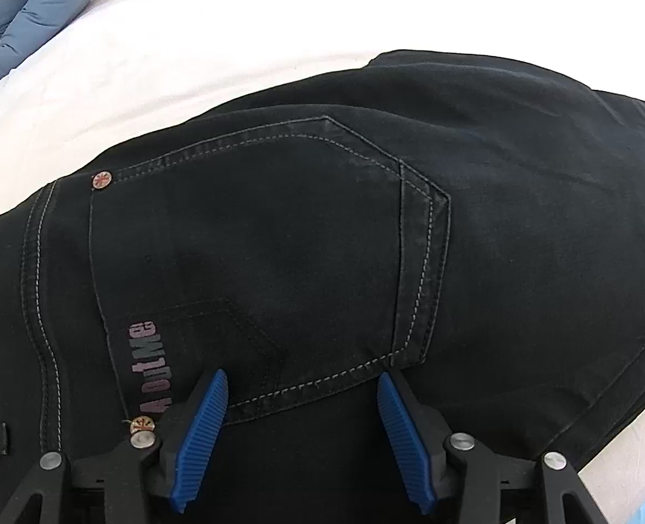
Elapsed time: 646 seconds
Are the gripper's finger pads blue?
Yes, the finger pads are blue.

Compare the depth of the spot at pixel x=383, y=114 and the spot at pixel x=58, y=398. Which is farther?
the spot at pixel x=383, y=114

Give the depth of the white-sheeted bed at pixel x=246, y=45 relative to the camera. Answer in inches.
9.9 in

Check whether the distance from the camera to the spot at pixel x=267, y=328 is below 11 in. Return a boolean.
true

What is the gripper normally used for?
Grasping and holding objects

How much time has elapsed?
646 seconds have elapsed.

Please tell me the depth of the spot at pixel x=424, y=489 as seen from the camera. Answer in inches.
2.3 in

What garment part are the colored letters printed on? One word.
Pocket

